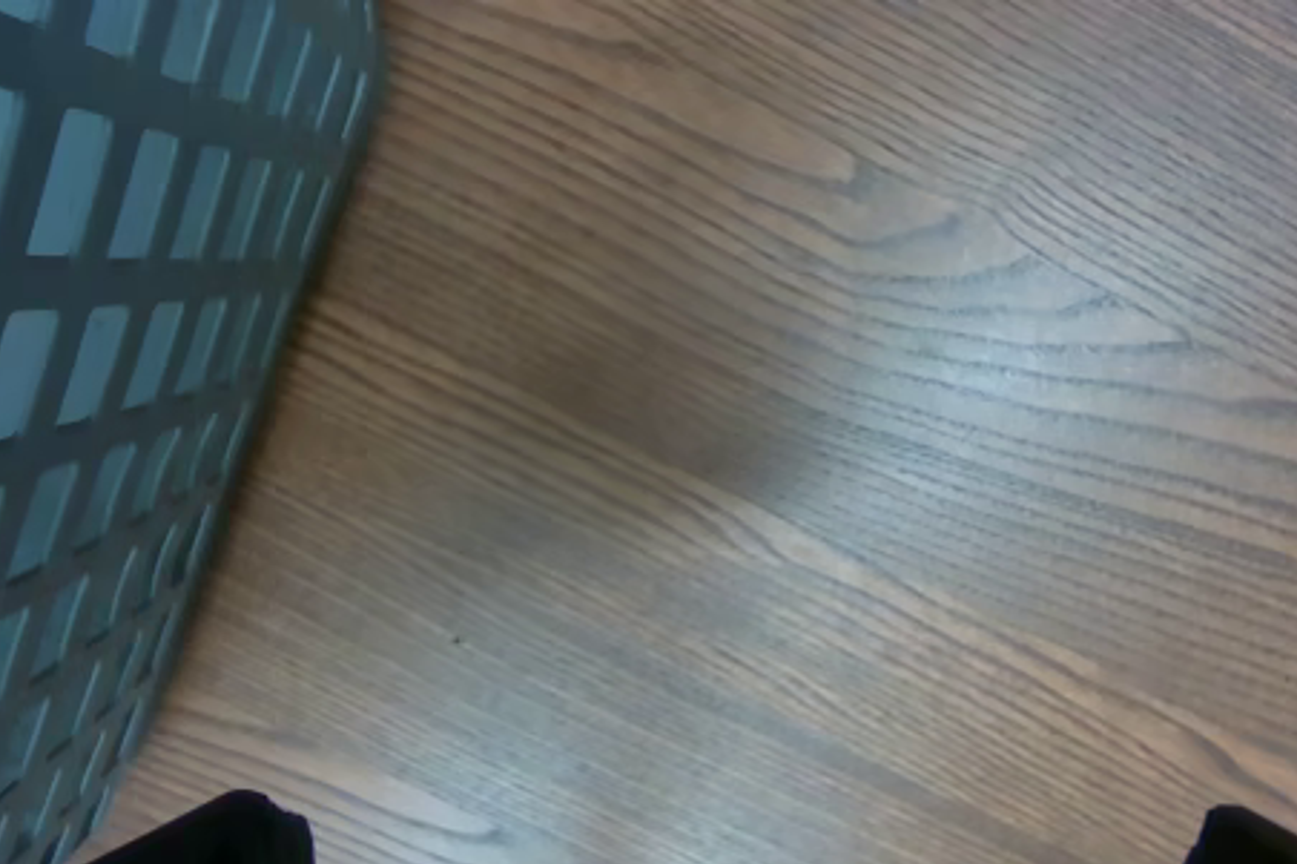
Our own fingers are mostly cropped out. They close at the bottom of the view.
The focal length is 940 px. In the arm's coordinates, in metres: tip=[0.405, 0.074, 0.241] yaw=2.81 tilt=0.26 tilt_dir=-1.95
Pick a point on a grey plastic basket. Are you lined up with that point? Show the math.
Grey plastic basket: pixel (87, 153)
Spot straight below the gripper: (730, 477)
Error right in the picture ≈ -0.112 m
Error up in the picture ≈ 0.081 m
Picture right, in the arm's axes = (cos(yaw), sin(yaw)) = (cos(2.81), sin(2.81)) = (-0.946, 0.326)
Picture up, in the arm's axes = (-sin(yaw), cos(yaw)) = (-0.326, -0.946)
Move = error right * picture right + error up * picture up = -0.112 * (-0.946, 0.326) + 0.081 * (-0.326, -0.946) = (0.080, -0.113) m
Target = tip + move = (0.405, 0.074) + (0.080, -0.113) = (0.485, -0.039) m
Distance to move = sqrt(0.080^2 + (-0.113)^2) = 0.138 m
Lined up (within 0.02 m)? 0.138 >= 0.02, so no
